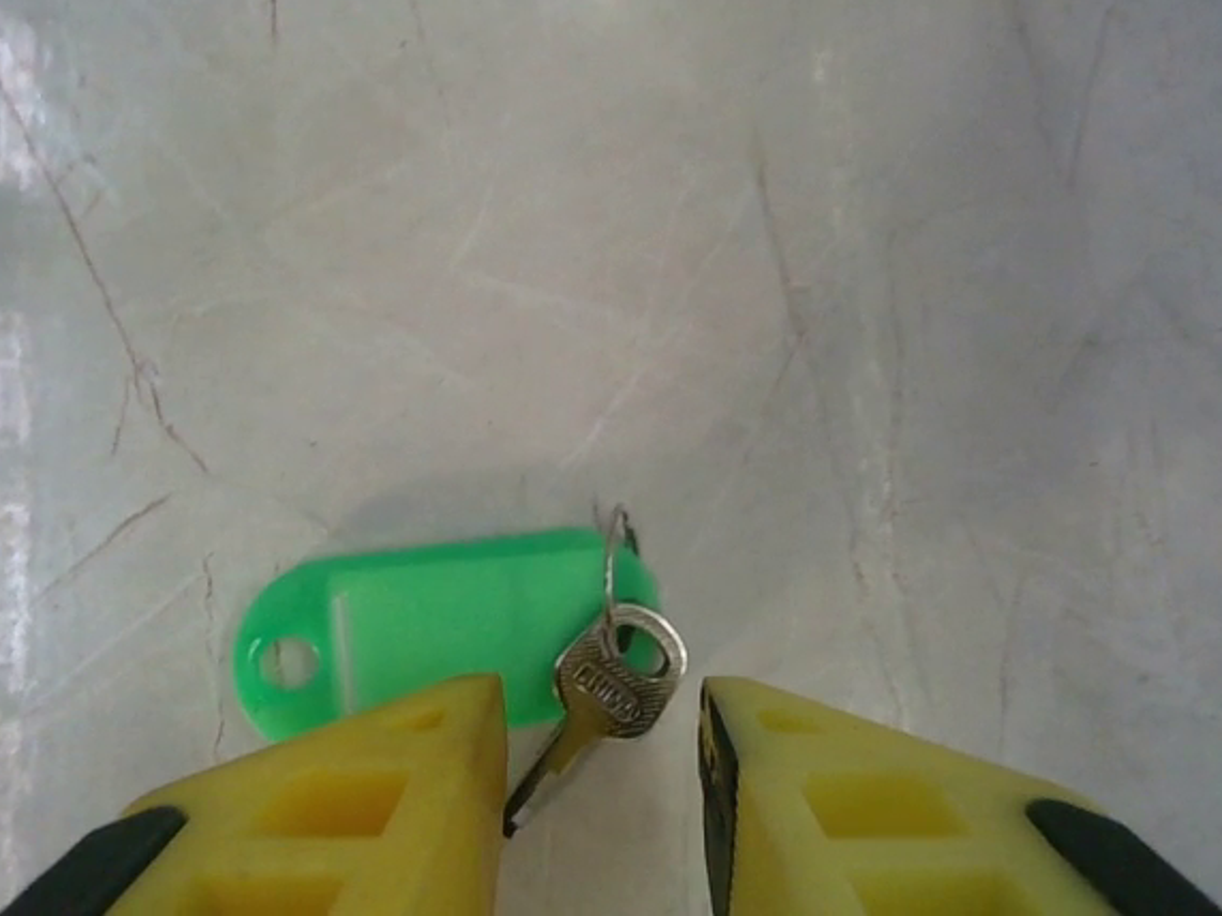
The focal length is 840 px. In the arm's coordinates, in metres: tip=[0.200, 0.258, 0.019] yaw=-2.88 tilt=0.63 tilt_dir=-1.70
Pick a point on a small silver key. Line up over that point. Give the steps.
Small silver key: pixel (615, 675)
Where the gripper would land: (597, 715)
Error right in the image ~ 0.002 m
Error up in the image ~ 0.005 m
Image right, in the arm's axes = (cos(yaw), sin(yaw)) = (cos(-2.88), sin(-2.88)) = (-0.966, -0.259)
Image up, in the arm's axes = (-sin(yaw), cos(yaw)) = (0.259, -0.966)
Move = error right * image right + error up * image up = 0.002 * (-0.966, -0.259) + 0.005 * (0.259, -0.966) = (-0.001, -0.005) m
New position = tip + move = (0.200, 0.258) + (-0.001, -0.005) = (0.199, 0.253) m
Distance to move = sqrt((-0.001)**2 + (-0.005)**2) = 0.005 m
Lined up already (within 0.02 m)? 0.005 < 0.02, so yes
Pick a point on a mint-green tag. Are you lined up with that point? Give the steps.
Mint-green tag: pixel (441, 626)
Where the gripper would land: (597, 715)
Error right in the image ~ -0.017 m
Error up in the image ~ 0.011 m
Image right, in the arm's axes = (cos(yaw), sin(yaw)) = (cos(-2.88), sin(-2.88)) = (-0.966, -0.259)
Image up, in the arm's axes = (-sin(yaw), cos(yaw)) = (0.259, -0.966)
Move = error right * image right + error up * image up = -0.017 * (-0.966, -0.259) + 0.011 * (0.259, -0.966) = (0.019, -0.006) m
New position = tip + move = (0.200, 0.258) + (0.019, -0.006) = (0.219, 0.252) m
Distance to move = sqrt(0.019**2 + (-0.006)**2) = 0.01992 m
Lined up (within 0.02 m)? 0.01992 < 0.02, so yes
